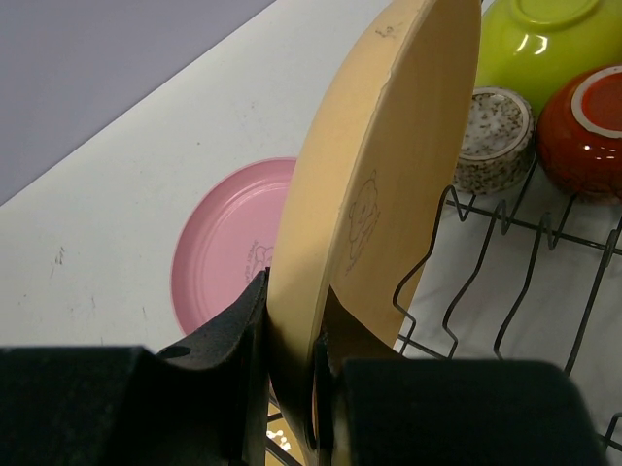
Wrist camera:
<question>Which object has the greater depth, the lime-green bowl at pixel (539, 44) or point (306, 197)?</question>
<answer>The lime-green bowl at pixel (539, 44)</answer>
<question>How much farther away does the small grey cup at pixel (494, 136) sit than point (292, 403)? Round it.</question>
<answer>~6 inches</answer>
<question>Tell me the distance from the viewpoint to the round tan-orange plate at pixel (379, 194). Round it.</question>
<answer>~8 inches</answer>
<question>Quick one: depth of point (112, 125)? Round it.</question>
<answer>~22 inches</answer>
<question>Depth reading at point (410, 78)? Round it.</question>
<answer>~6 inches</answer>
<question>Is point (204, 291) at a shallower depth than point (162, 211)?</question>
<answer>Yes</answer>
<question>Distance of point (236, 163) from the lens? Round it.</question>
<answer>~17 inches</answer>
